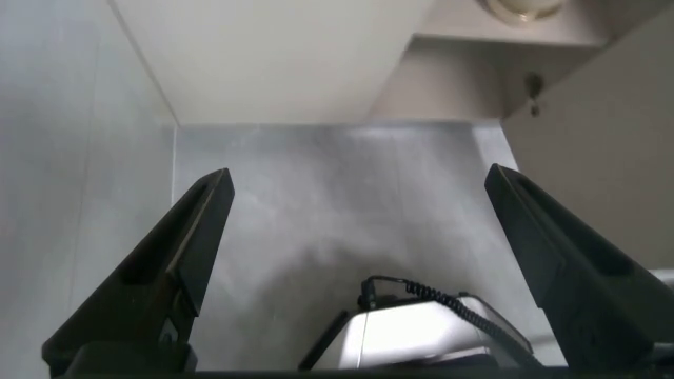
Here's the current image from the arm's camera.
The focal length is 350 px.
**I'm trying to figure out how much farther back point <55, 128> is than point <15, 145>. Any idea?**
0.054 metres

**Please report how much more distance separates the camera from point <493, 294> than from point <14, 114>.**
0.554 metres

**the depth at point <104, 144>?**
0.444 metres

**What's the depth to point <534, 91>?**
0.733 metres

